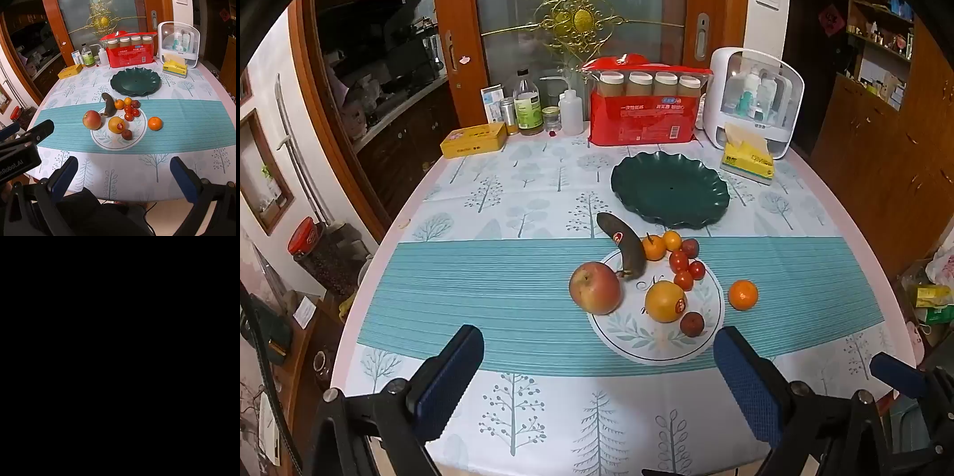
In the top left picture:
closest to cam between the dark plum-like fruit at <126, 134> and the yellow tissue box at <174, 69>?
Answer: the dark plum-like fruit
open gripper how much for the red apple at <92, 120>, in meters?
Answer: approximately 0.066 m
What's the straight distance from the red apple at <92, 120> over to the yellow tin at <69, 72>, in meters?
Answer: approximately 0.584 m
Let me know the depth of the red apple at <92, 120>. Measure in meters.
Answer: approximately 0.360 m
